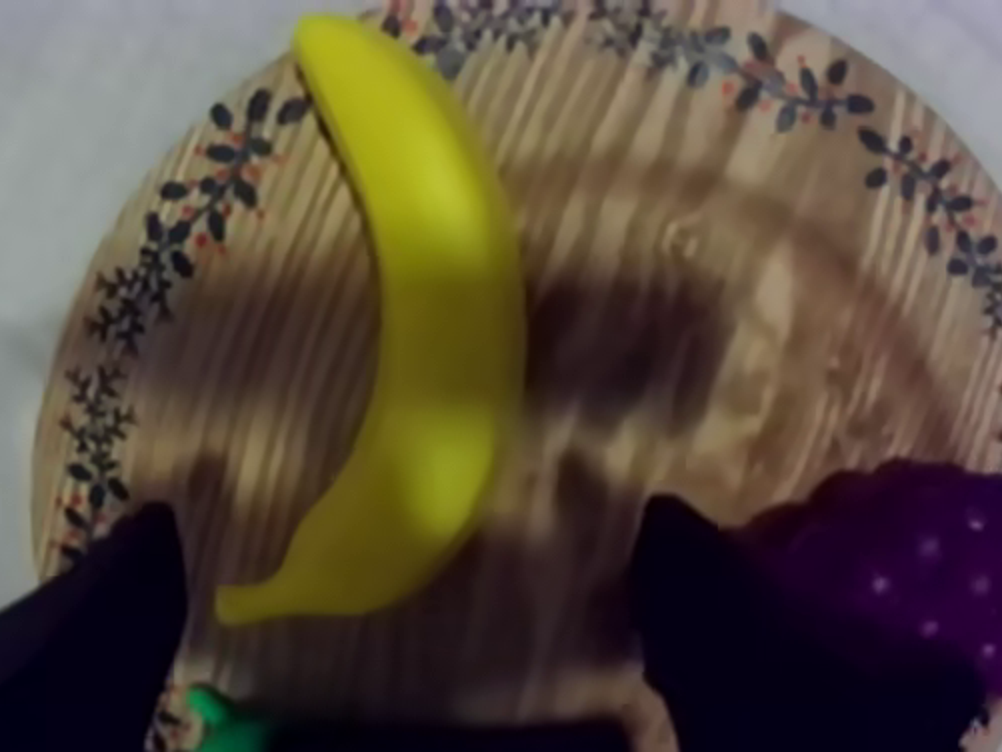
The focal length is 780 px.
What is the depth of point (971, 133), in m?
0.176
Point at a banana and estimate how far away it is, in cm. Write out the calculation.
Pixel: (391, 521)
Edges: (353, 612), (428, 69)
Size in the image = sqrt((428 - 353)^2 + (612 - 69)^2) = 548 px
Real size ≈ 13.3 cm
Depth = focal length * real size / size in the image = 780 * 13.3 / 548 = 18.9 cm
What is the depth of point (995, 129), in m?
0.174
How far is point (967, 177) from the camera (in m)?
0.172
